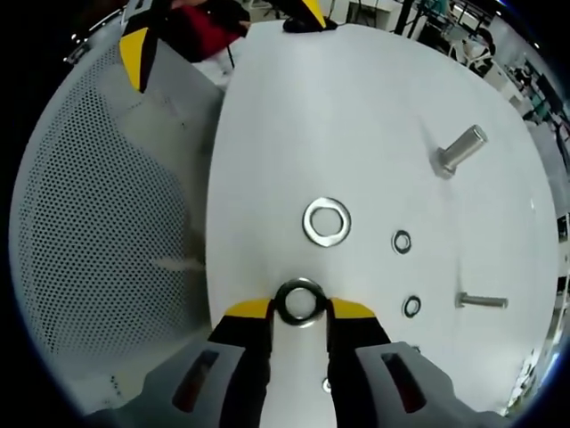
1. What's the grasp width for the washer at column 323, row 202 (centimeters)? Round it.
4
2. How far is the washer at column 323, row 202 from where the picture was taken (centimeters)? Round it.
14
